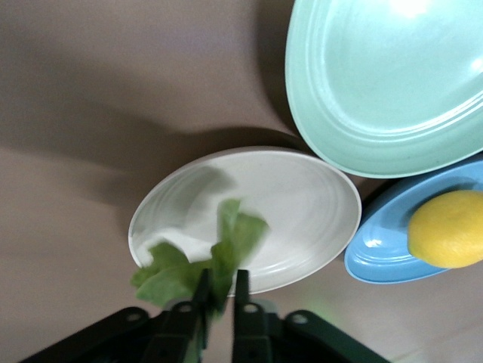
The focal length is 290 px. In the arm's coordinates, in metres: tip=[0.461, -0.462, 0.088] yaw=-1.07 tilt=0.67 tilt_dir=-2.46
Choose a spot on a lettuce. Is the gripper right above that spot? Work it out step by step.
Lettuce: at (201, 265)
Where the gripper would land: (213, 192)
Gap right in the picture ≈ -0.012 m
Gap up in the picture ≈ 0.008 m, after correcting for the viewing angle (in raw pixels, the point is below the landing spot)
Picture right, in the arm's axes = (cos(yaw), sin(yaw)) = (cos(-1.07), sin(-1.07)) = (0.480, -0.877)
Picture up, in the arm's axes = (-sin(yaw), cos(yaw)) = (0.877, 0.480)
Move = gap right × picture right + gap up × picture up = -0.012 × (0.480, -0.877) + 0.008 × (0.877, 0.480) = (0.001, 0.014) m
Goal = tip + move = (0.461, -0.462) + (0.001, 0.014) = (0.462, -0.448) m
Length of the move = √(0.001² + 0.014²) = 0.014 m
Lined up (within 0.02 m)? 0.014 < 0.02, so yes
